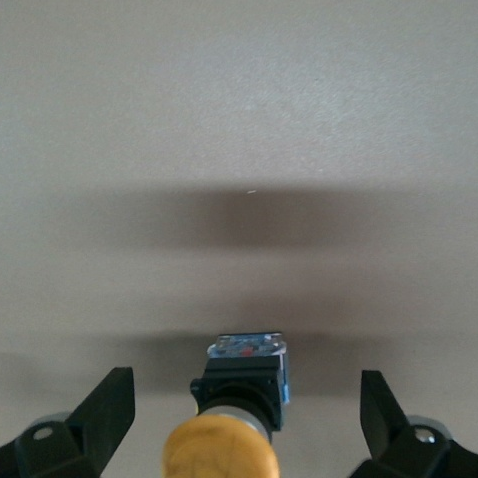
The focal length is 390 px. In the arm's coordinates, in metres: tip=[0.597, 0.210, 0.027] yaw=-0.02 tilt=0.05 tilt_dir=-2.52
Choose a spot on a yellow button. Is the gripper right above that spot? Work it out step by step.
Yellow button: pixel (223, 445)
Going straight down, the gripper lands at: (251, 380)
Offset right in the picture: about -0.004 m
Offset up in the picture: about 0.003 m
Picture right, in the arm's axes = (cos(yaw), sin(yaw)) = (cos(-0.02), sin(-0.02)) = (1.000, -0.020)
Picture up, in the arm's axes = (-sin(yaw), cos(yaw)) = (0.020, 1.000)
Move = offset right * picture right + offset up * picture up = -0.004 * (1.000, -0.020) + 0.003 * (0.020, 1.000) = (-0.004, 0.003) m
New position = tip + move = (0.597, 0.210) + (-0.004, 0.003) = (0.593, 0.213) m
Distance to move = sqrt((-0.004)^2 + 0.003^2) = 0.005 m
Lined up (within 0.02 m)? 0.005 < 0.02, so yes
